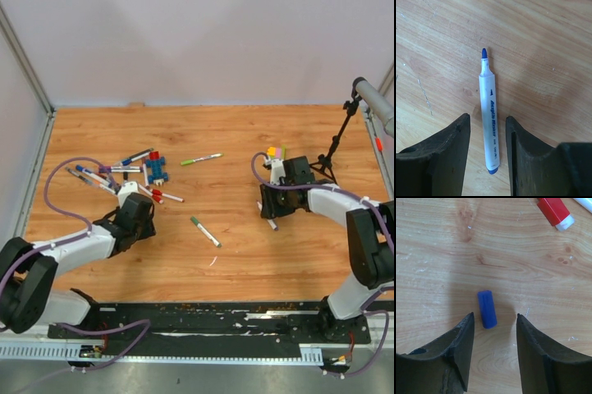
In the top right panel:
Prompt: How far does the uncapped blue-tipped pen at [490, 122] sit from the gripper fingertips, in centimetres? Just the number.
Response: 0.5

